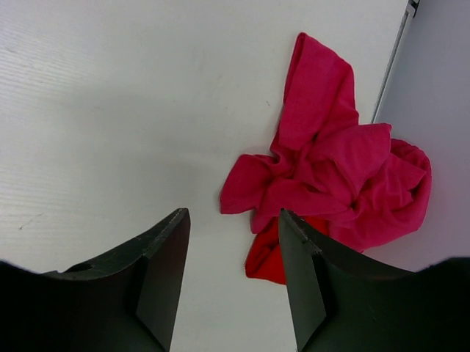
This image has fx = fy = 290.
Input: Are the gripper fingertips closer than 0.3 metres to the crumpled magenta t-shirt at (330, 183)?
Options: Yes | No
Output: Yes
